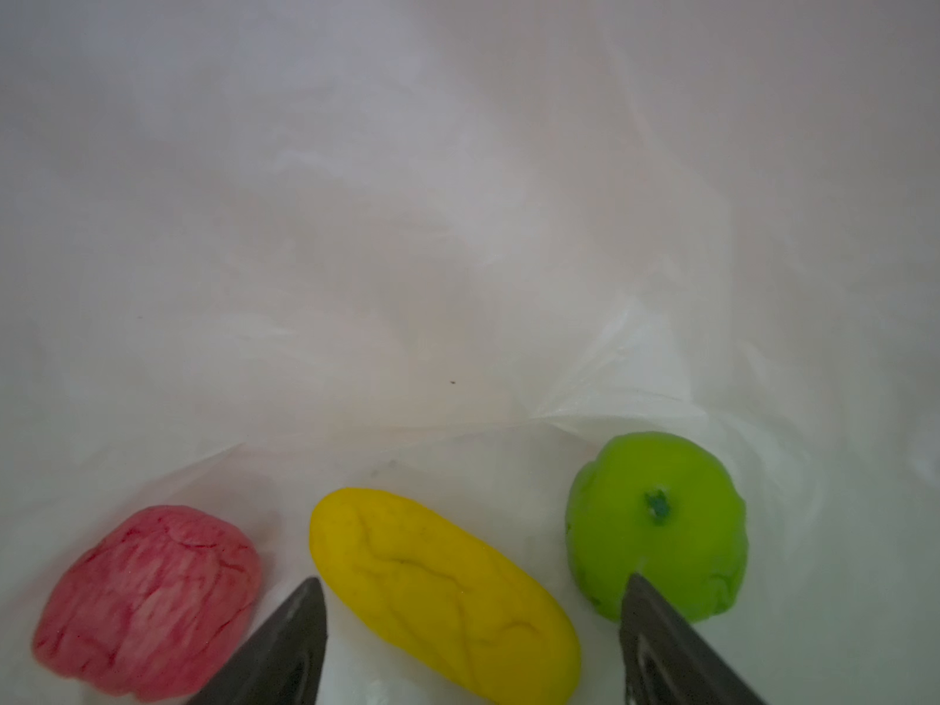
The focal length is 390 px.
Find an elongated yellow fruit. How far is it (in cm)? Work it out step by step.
Position in the image: (438, 593)
Edge pixels: (312, 516), (578, 678)
Span in the image = √((578 - 312)² + (678 - 516)²) = 311 px
True span ≈ 12.5 cm
Depth = focal length · true span / span in the image = 390 · 12.5 / 311 = 15.7 cm
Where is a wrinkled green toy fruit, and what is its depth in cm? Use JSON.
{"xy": [657, 507], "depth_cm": 15.1}
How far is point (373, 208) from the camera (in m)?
0.33
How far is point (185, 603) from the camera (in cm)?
15.4
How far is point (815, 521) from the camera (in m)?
0.19
